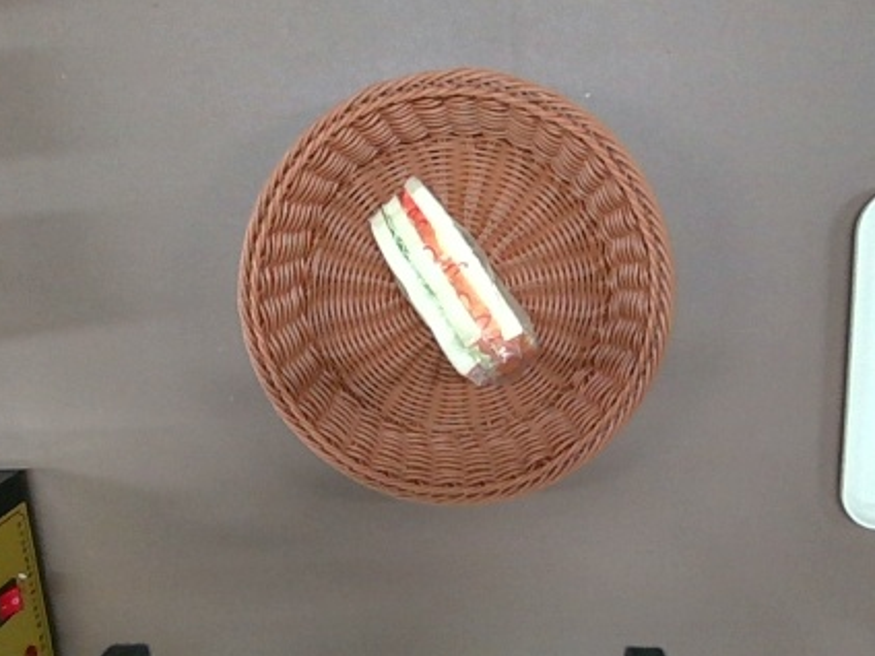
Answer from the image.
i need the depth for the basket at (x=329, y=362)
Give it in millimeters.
About 595 mm.

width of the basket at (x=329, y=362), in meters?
About 0.292 m.

